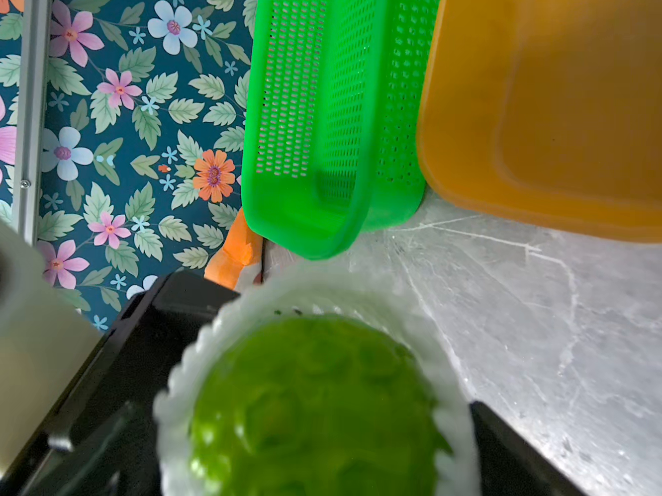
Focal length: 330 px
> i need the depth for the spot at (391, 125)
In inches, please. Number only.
10
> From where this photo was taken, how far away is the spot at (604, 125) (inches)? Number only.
8
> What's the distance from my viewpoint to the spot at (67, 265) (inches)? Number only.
23
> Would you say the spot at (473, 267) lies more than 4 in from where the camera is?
Yes.
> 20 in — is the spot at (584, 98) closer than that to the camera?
Yes.
